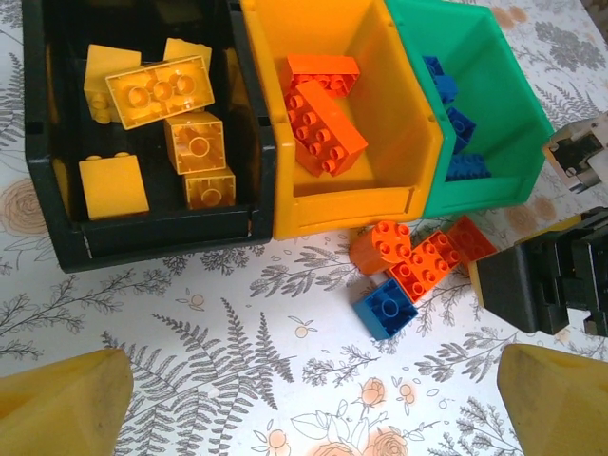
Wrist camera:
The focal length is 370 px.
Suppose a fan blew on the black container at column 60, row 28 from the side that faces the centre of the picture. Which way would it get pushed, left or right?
Left.

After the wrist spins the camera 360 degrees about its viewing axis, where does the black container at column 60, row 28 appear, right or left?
Left.

